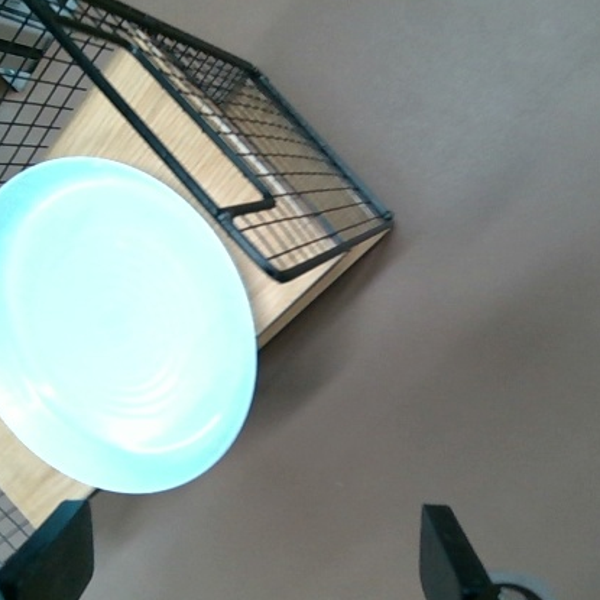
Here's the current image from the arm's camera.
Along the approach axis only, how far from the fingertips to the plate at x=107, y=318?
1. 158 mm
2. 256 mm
1
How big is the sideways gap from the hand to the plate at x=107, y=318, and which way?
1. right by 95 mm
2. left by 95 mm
2
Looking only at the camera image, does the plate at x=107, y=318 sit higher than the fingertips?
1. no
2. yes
2
